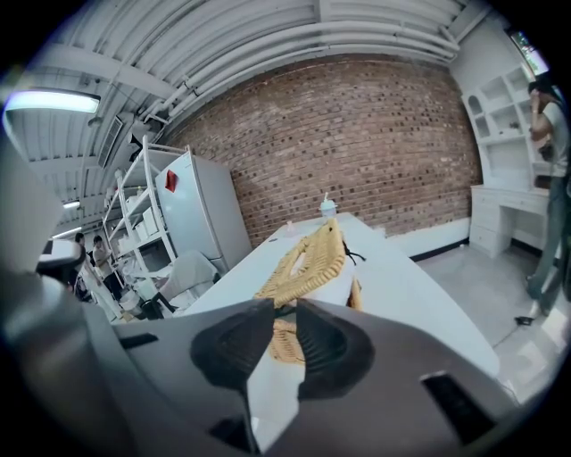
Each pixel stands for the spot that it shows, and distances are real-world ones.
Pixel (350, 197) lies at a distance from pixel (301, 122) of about 90 cm.
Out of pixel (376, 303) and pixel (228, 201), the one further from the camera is pixel (228, 201).
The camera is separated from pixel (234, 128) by 126 cm.
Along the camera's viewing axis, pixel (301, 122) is 113 cm out.
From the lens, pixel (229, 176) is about 132 cm away.
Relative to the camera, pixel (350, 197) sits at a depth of 123 cm.
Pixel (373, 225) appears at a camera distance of 124 cm.
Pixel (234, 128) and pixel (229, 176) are 59 cm apart.
